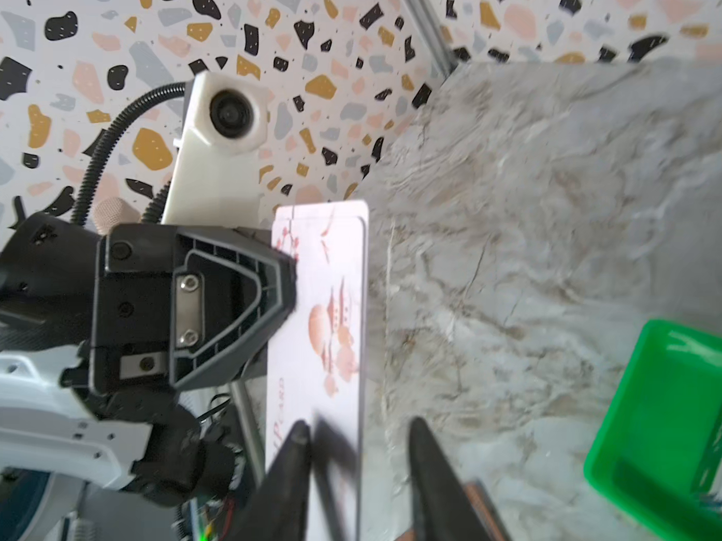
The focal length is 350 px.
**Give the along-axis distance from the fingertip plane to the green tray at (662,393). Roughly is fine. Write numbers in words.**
one hundred thirty-one millimetres

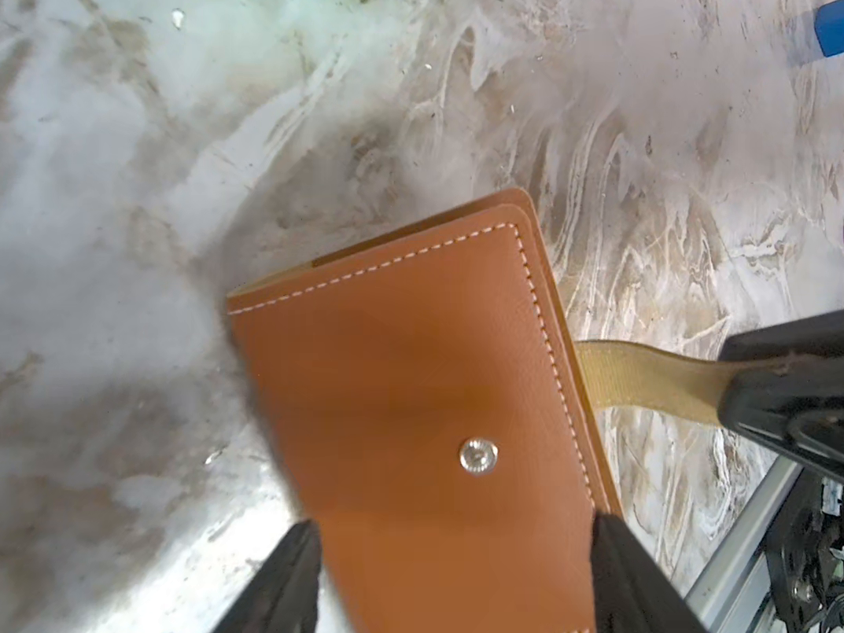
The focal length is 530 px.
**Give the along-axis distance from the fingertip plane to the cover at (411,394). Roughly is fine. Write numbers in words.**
thirty-six millimetres

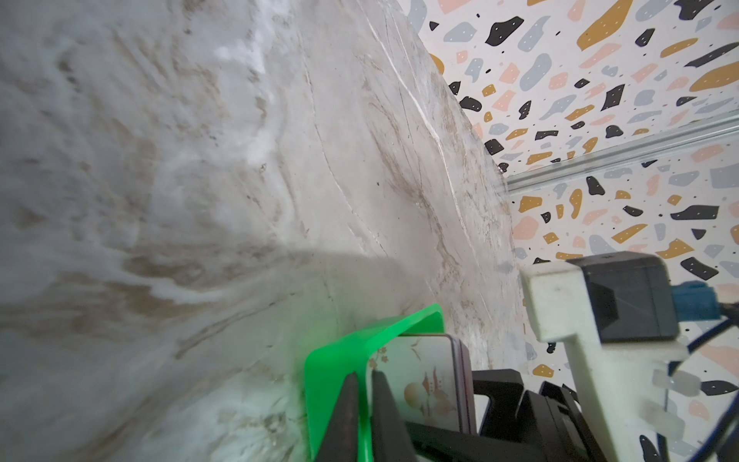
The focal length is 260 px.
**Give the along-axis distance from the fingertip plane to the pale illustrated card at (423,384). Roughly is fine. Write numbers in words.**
twenty-two millimetres

